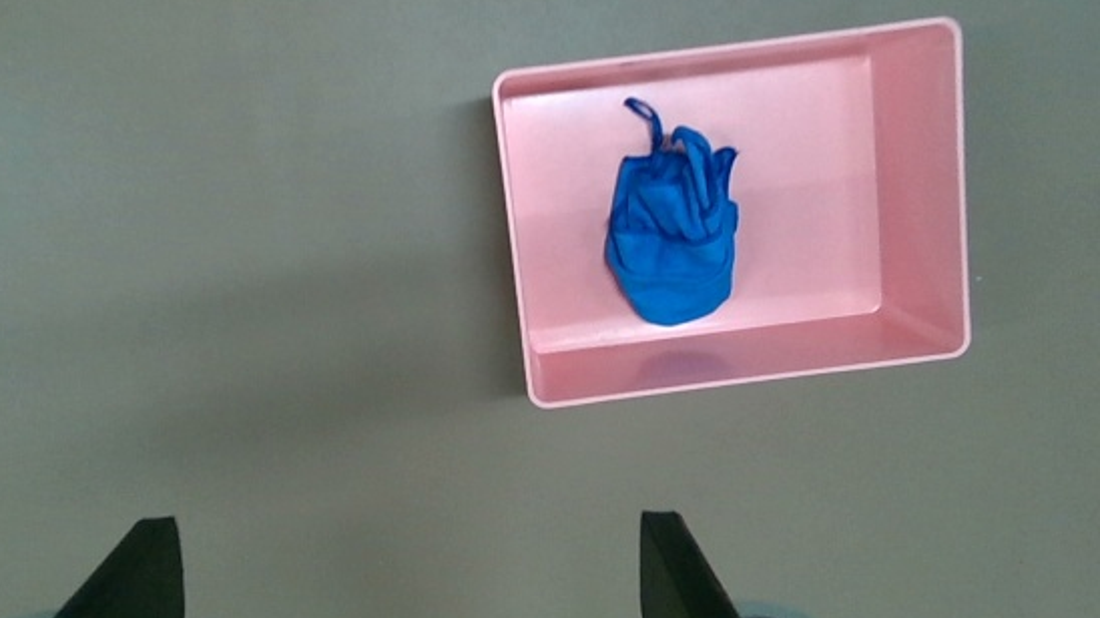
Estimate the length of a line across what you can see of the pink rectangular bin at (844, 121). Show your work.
Real size ~ 33.0 cm
Edges: (512, 240), (962, 186)
Size in pixels = sqrt((962 - 512)**2 + (240 - 186)**2) = 453 px
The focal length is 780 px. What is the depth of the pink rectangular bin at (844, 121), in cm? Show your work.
Depth = focal length * real size / size in pixels = 780 * 33.0 / 453 = 56.8 cm
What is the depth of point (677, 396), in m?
0.666
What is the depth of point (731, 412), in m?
0.668
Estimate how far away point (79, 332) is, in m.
0.658
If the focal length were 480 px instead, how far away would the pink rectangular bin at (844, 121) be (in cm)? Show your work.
Depth = focal length * real size / size in pixels = 480 * 33.0 / 453 = 35.0 cm
